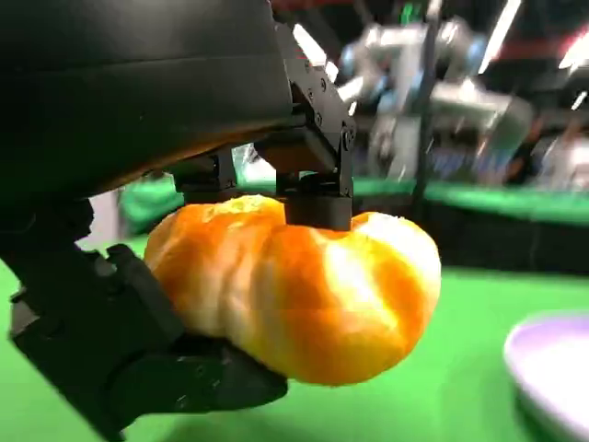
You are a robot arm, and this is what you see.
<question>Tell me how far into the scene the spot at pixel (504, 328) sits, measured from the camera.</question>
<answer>Looks like 26.8 centimeters.</answer>
